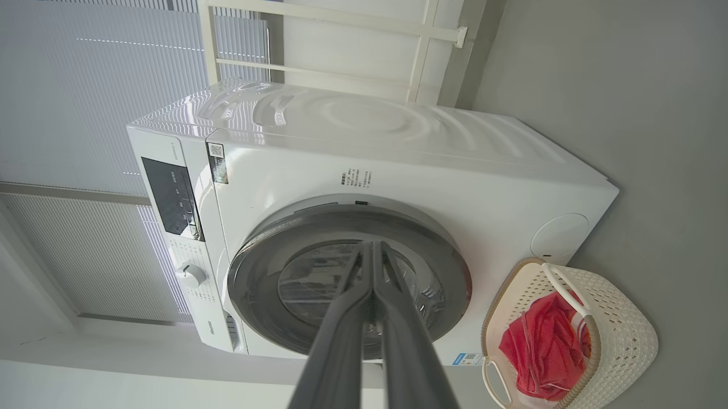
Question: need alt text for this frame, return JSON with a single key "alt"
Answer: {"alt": "Sideways view of a white front-loading washing machine with a basket of red fabric beside it and a gripper in the foreground"}

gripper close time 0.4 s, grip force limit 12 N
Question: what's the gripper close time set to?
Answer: 0.4 s

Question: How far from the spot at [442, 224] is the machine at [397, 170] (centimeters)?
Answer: 13.5 centimeters.

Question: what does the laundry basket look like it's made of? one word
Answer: Plastic

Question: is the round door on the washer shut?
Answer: Yes, the round door looks shut.

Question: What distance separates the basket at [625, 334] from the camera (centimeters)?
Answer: 35.7 centimeters.

